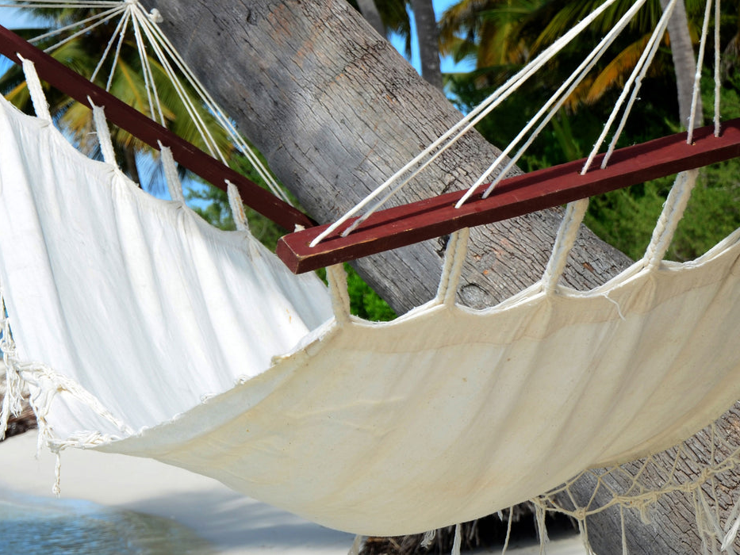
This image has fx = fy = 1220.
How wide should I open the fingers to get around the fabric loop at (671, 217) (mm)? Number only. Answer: 30
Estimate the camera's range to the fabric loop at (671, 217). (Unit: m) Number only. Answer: 1.684
